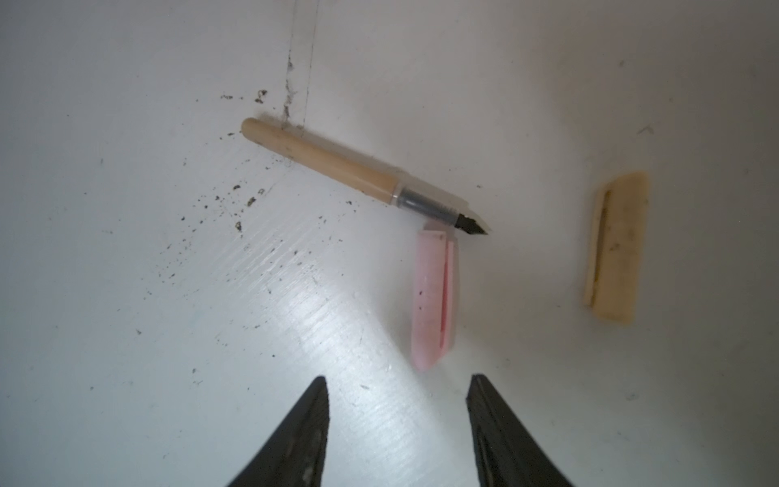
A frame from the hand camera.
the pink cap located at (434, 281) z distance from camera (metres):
0.127
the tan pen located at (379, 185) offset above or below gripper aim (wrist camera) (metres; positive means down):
-0.052
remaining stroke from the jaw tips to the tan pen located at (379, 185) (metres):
0.056
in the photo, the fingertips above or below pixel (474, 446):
above
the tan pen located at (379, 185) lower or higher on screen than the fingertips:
higher
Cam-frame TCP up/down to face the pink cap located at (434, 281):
up
